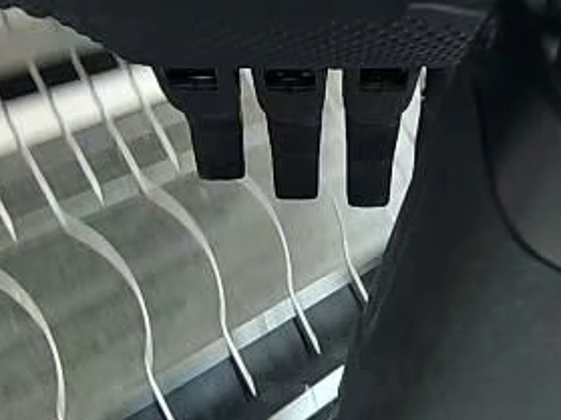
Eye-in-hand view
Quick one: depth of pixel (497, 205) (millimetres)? approx. 58 millimeters
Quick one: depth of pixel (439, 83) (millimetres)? approx. 84 millimeters
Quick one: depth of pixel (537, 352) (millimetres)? approx. 63 millimeters
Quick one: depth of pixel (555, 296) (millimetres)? approx. 59 millimeters
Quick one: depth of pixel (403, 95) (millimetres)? approx. 126 millimeters
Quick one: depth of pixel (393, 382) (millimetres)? approx. 76 millimeters
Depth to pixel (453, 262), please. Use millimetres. approx. 63 millimeters
